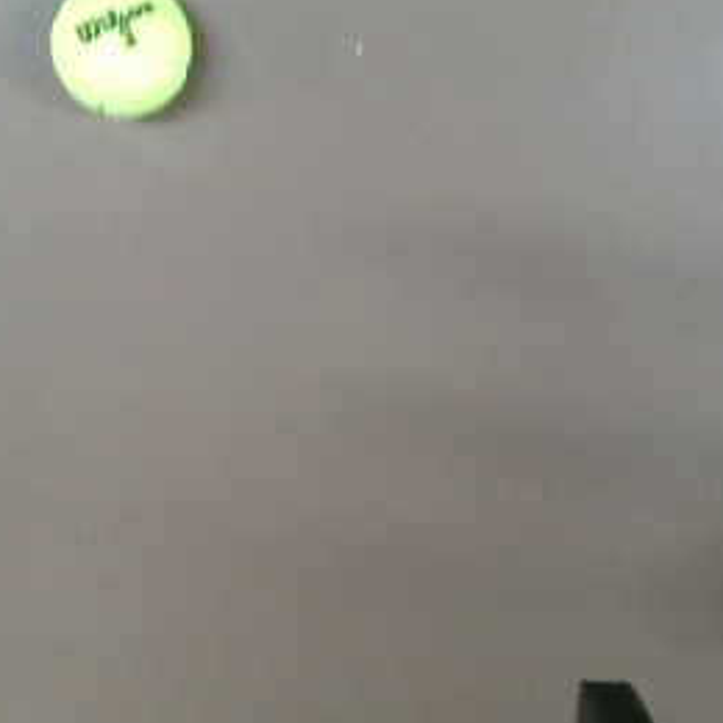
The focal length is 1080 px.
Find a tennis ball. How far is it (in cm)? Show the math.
Position in the image: (118, 37)
Edge pixels: (51, 45), (190, 45)
Size in pixels = 190 − 51 = 139 px
True size ≈ 6.7 cm
Distance from the camera = focal length × true size ÷ size in pixels = 1080 × 6.7 ÷ 139 = 52.1 cm
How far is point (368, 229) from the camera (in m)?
0.60
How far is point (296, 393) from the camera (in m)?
0.62
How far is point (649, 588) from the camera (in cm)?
66.2
